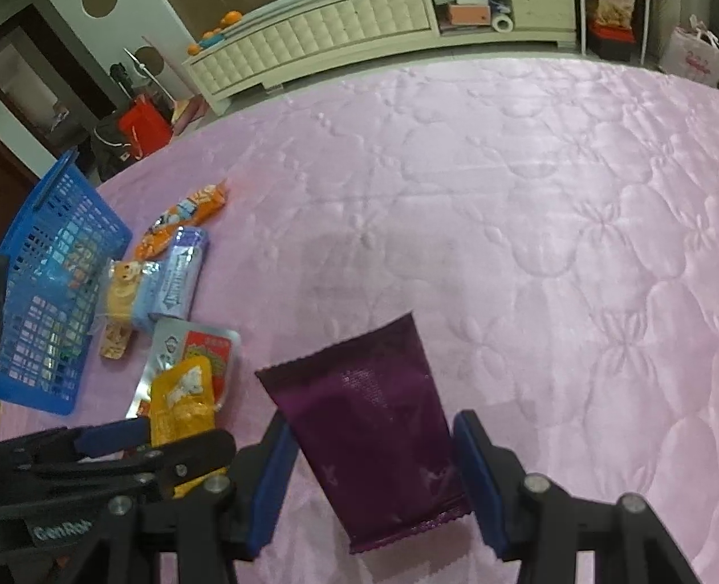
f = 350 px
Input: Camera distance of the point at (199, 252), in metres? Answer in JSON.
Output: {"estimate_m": 0.249}
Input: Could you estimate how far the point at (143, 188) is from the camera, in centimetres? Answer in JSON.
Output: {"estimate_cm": 39.5}
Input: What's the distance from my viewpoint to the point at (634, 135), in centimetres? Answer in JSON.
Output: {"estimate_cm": 19.1}
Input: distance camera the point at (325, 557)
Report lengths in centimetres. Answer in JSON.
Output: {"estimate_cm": 12.8}
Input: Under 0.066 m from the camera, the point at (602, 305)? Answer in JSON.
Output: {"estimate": false}
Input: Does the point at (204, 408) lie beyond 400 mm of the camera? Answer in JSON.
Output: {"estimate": false}
